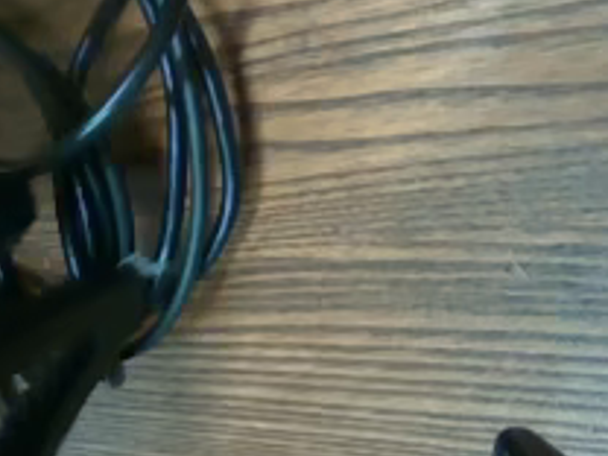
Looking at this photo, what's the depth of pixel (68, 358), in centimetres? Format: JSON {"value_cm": 21.4}
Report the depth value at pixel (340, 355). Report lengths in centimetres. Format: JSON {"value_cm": 23.5}
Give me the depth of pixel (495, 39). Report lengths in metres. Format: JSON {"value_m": 0.185}
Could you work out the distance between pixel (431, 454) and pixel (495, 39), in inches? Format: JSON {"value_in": 4.0}
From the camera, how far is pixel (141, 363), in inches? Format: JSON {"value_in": 10.8}
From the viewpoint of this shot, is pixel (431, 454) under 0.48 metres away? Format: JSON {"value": true}
